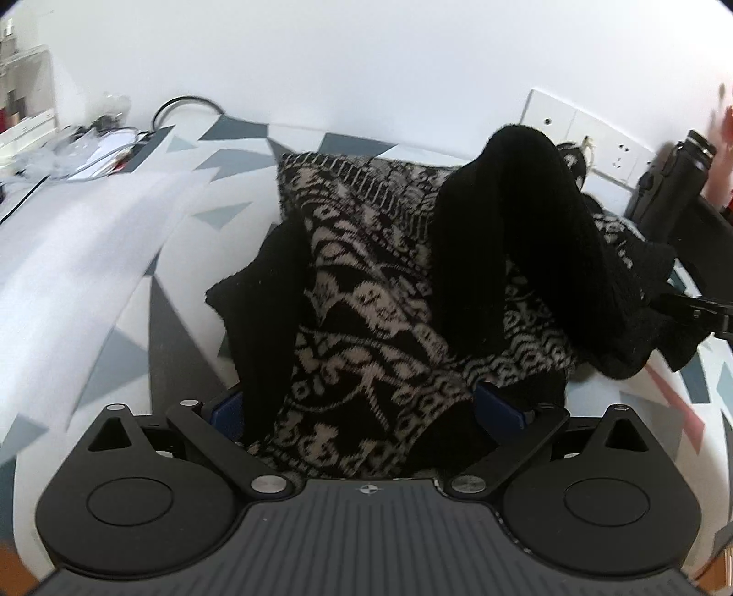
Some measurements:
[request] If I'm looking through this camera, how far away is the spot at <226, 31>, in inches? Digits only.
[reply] 14.3
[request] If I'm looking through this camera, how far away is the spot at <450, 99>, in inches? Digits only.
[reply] 17.5
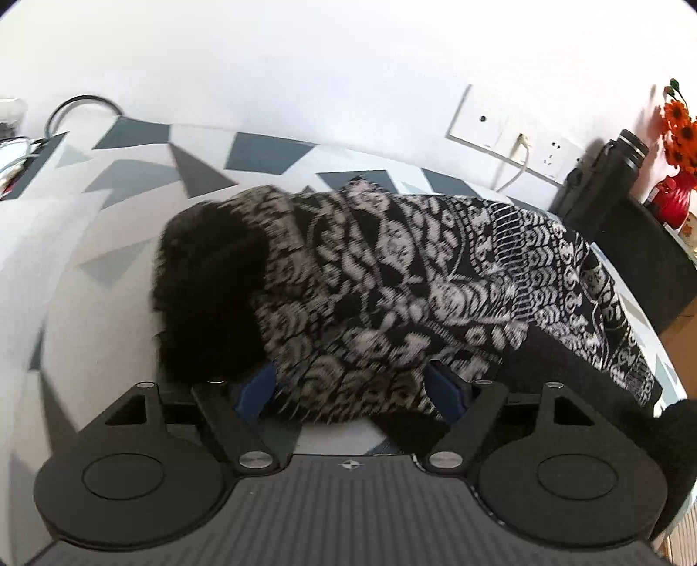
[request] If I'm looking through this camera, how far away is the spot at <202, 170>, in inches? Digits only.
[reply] 11.6
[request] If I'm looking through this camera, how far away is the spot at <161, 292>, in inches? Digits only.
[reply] 5.3
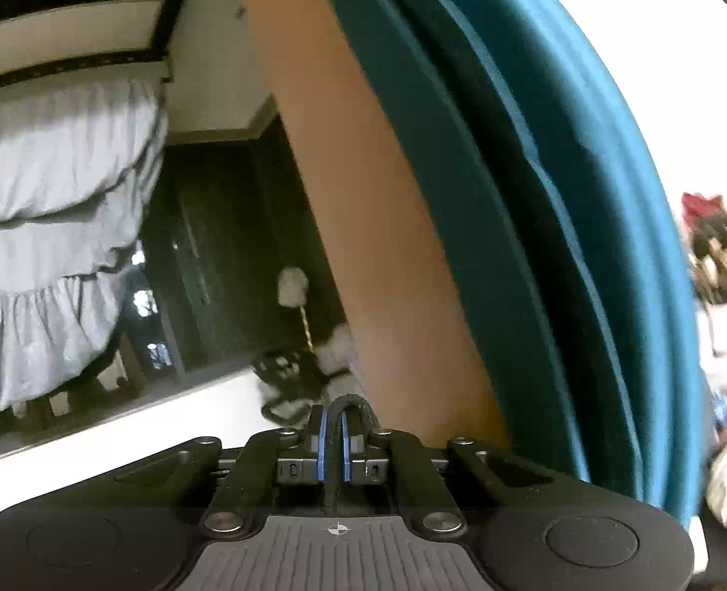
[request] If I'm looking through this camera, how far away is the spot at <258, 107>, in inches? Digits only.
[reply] 79.2
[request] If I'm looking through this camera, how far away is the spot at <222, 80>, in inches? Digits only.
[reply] 67.4
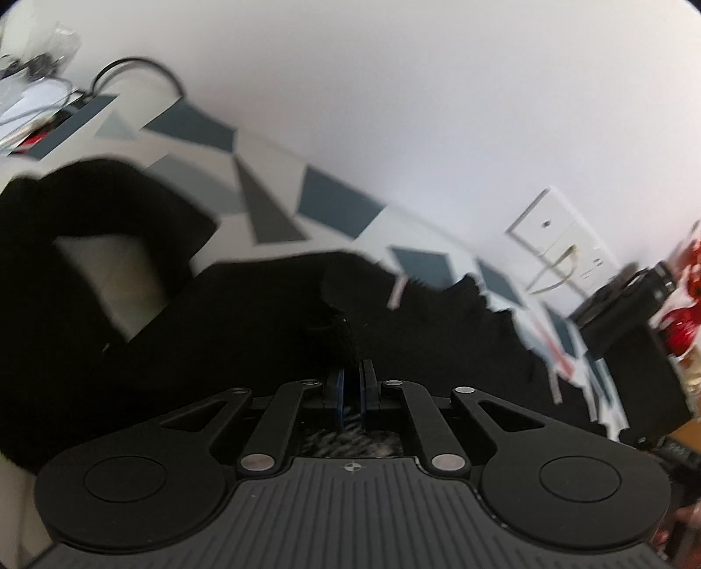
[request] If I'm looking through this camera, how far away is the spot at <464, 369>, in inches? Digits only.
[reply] 9.4
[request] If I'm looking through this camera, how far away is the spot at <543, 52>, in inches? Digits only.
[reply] 10.4
